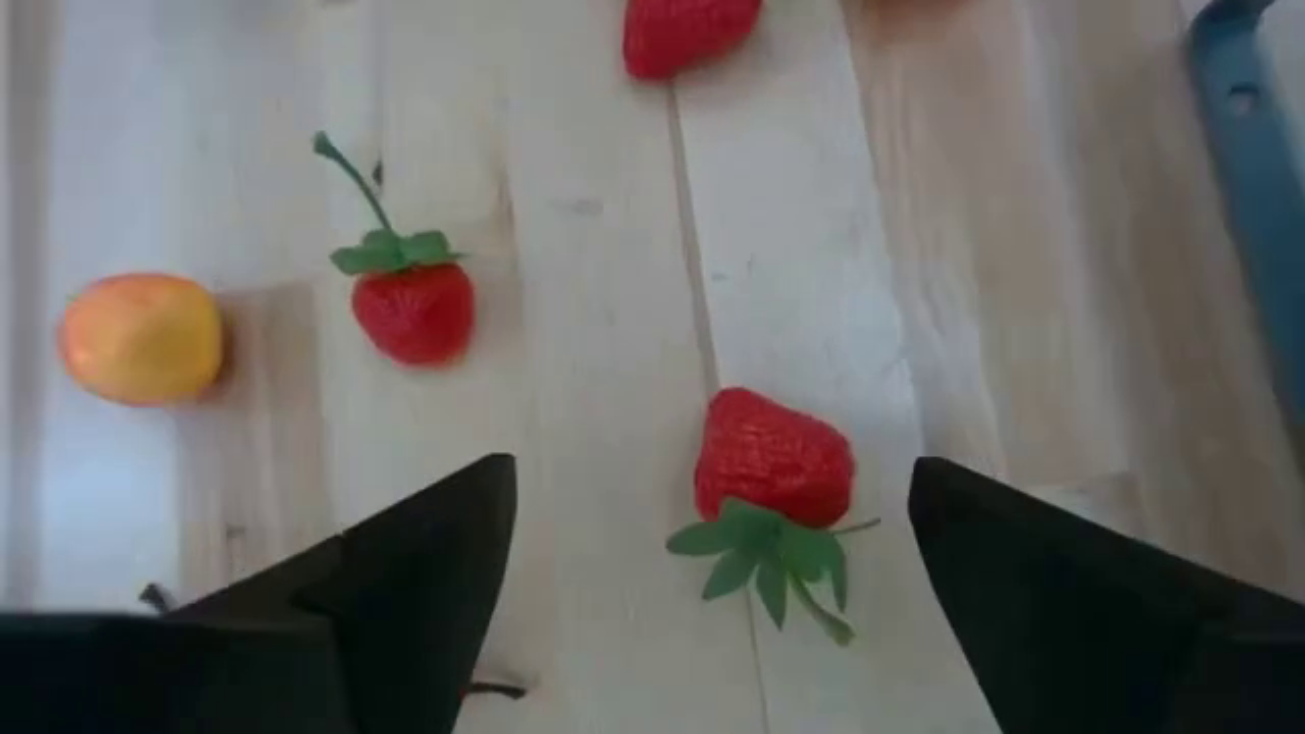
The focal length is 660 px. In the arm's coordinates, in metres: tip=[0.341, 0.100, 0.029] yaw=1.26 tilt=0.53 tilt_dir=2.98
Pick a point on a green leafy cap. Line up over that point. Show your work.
Green leafy cap: pixel (751, 535)
Going straight down, the gripper lands at: (715, 480)
Error right in the picture ≈ 0.008 m
Error up in the picture ≈ -0.011 m
Picture right, in the arm's axes = (cos(yaw), sin(yaw)) = (cos(1.26), sin(1.26)) = (0.306, 0.952)
Picture up, in the arm's axes = (-sin(yaw), cos(yaw)) = (-0.952, 0.306)
Move = error right × picture right + error up × picture up = 0.008 × (0.306, 0.952) + (-0.011) × (-0.952, 0.306) = (0.013, 0.004) m
Target = tip + move = (0.341, 0.100) + (0.013, 0.004) = (0.354, 0.104) m
Length of the move = √(0.013² + 0.004²) = 0.014 m
Lined up before the move (within 0.02 m)? 0.014 < 0.02, so yes
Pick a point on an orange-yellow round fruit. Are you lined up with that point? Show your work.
Orange-yellow round fruit: pixel (139, 339)
Going straight down, the gripper lands at: (715, 480)
Error right in the picture ≈ -0.122 m
Error up in the picture ≈ 0.029 m
Picture right, in the arm's axes = (cos(yaw), sin(yaw)) = (cos(1.26), sin(1.26)) = (0.306, 0.952)
Picture up, in the arm's axes = (-sin(yaw), cos(yaw)) = (-0.952, 0.306)
Move = error right × picture right + error up × picture up = -0.122 × (0.306, 0.952) + 0.029 × (-0.952, 0.306) = (-0.065, -0.107) m
Target = tip + move = (0.341, 0.100) + (-0.065, -0.107) = (0.276, -0.007) m
Length of the move = √((-0.065)² + (-0.107)²) = 0.125 m
Lined up (within 0.02 m)? 0.125 ≥ 0.02, so no
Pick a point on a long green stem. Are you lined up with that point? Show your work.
Long green stem: pixel (355, 178)
Going straight down, the gripper lands at: (715, 480)
Error right in the picture ≈ -0.090 m
Error up in the picture ≈ 0.075 m
Picture right, in the arm's axes = (cos(yaw), sin(yaw)) = (cos(1.26), sin(1.26)) = (0.306, 0.952)
Picture up, in the arm's axes = (-sin(yaw), cos(yaw)) = (-0.952, 0.306)
Move = error right × picture right + error up × picture up = -0.090 × (0.306, 0.952) + 0.075 × (-0.952, 0.306) = (-0.099, -0.063) m
Target = tip + move = (0.341, 0.100) + (-0.099, -0.063) = (0.242, 0.037) m
Length of the move = √((-0.099)² + (-0.063)²) = 0.117 m
Lined up (within 0.02 m)? 0.117 ≥ 0.02, so no
